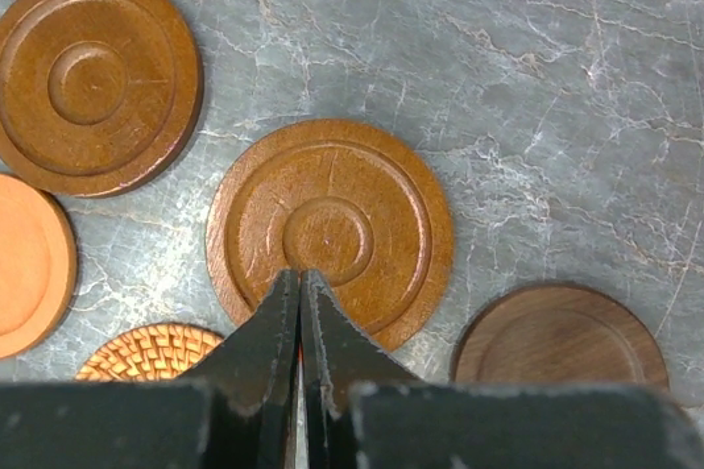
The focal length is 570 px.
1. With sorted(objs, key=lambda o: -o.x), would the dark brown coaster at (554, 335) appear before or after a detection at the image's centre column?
before
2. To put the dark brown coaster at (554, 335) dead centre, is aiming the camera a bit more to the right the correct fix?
yes
